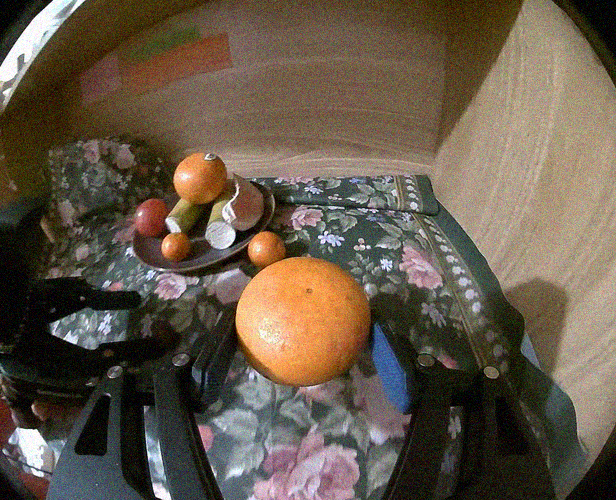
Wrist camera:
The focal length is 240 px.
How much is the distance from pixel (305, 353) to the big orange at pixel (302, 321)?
The straight-line distance between pixel (305, 353) and the big orange at pixel (302, 321) is 1.2 centimeters.
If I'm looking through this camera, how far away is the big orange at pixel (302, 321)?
In this image, the depth of the big orange at pixel (302, 321) is roughly 8.7 centimeters.
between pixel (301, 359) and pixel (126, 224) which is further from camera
Between pixel (126, 224) and pixel (301, 359), the one that lies farther from the camera is pixel (126, 224).
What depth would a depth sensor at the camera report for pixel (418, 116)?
As far as I can tell, pixel (418, 116) is 27.8 centimeters from the camera.
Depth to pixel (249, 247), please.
The depth of pixel (249, 247) is 22.6 centimeters.
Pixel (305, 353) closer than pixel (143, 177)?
yes
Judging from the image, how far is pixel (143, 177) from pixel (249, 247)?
Pixel (249, 247) lies at a distance from pixel (143, 177) of about 27.6 centimeters.
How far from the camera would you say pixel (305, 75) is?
Pixel (305, 75) appears at a camera distance of 26.6 centimeters.
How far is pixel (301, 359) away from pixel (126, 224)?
The estimated distance from pixel (126, 224) to pixel (301, 359) is 37.0 centimeters.
